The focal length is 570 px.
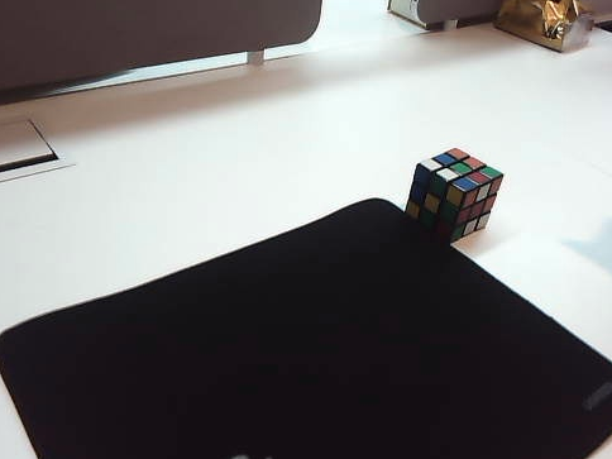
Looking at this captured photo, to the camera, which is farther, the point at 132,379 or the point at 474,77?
the point at 474,77

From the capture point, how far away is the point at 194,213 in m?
0.53

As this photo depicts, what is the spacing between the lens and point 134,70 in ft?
2.51

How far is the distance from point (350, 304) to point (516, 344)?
0.418ft

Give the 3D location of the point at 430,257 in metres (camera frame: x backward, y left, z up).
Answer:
(-0.505, -0.110, -0.025)

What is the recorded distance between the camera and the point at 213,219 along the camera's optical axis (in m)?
0.52

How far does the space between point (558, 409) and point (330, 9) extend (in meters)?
0.87

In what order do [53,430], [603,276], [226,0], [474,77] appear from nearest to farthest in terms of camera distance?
1. [53,430]
2. [603,276]
3. [226,0]
4. [474,77]

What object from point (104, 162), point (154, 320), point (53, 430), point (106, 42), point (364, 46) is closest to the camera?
point (53, 430)

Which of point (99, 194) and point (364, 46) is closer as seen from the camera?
point (99, 194)

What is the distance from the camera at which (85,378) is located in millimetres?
368

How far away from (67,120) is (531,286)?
0.51m

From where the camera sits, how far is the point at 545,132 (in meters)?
0.74

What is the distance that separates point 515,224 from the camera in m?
0.56

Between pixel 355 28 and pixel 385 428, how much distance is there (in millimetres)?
790

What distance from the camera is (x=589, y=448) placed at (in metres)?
0.36

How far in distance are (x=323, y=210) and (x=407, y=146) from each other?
0.18 meters

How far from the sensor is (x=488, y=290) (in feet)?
1.56

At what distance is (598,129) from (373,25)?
43.1 centimetres

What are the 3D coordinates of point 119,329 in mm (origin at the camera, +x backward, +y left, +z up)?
(-403, 131, -71)

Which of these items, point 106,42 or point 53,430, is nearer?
point 53,430

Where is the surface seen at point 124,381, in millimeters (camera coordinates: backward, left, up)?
(-369, 117, -98)

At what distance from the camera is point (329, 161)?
24.69 inches
